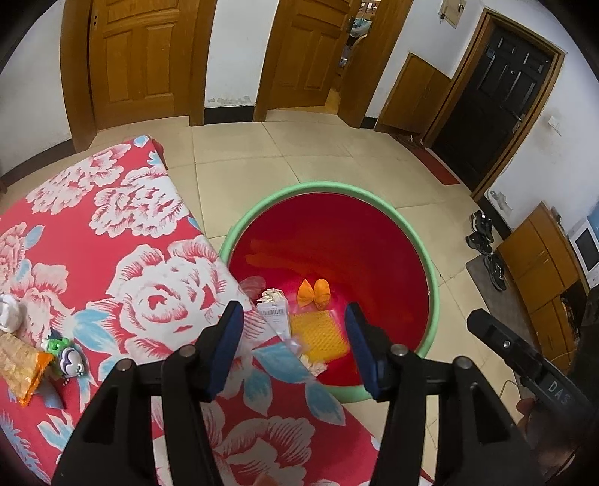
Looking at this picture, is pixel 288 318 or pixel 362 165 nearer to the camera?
pixel 288 318

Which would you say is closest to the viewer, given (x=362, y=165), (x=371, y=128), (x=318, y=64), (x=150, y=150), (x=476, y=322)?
(x=476, y=322)

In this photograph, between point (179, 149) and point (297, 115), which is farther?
point (297, 115)

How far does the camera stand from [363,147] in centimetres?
161.2

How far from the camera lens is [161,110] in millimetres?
1236

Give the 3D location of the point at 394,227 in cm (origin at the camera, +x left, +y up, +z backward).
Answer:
(-12.7, 2.6, -27.9)

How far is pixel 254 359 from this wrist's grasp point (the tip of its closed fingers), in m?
0.045

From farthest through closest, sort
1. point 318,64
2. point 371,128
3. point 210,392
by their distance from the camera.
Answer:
point 371,128 → point 318,64 → point 210,392

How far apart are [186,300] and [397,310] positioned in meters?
0.262

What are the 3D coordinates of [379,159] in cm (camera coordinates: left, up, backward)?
(-62.0, 65.4, -155.2)

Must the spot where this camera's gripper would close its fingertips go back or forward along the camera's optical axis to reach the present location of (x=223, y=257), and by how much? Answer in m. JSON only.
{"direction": "forward", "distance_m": 0.086}

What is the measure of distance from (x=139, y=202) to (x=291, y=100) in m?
1.968

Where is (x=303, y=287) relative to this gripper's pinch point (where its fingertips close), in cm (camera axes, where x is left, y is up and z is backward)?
(-1.3, -4.3, -30.8)

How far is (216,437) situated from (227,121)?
1.671 metres

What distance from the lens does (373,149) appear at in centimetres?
163.6

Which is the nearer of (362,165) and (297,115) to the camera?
(362,165)

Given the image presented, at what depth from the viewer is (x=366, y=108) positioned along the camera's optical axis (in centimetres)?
169.8

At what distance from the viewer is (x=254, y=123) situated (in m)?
1.444

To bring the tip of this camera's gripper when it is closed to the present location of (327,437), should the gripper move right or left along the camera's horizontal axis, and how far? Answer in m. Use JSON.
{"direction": "right", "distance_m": 0.020}

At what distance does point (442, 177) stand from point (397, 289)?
2036 millimetres

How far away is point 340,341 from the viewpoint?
1.280ft

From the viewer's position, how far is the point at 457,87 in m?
1.490

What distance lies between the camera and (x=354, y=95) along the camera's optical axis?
1.692 metres

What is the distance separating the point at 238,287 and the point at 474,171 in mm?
2576

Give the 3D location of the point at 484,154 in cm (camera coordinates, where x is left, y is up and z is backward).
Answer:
(-187.4, 92.9, -158.5)

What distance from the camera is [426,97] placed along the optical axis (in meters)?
1.654

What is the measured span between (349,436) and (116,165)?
35.5cm
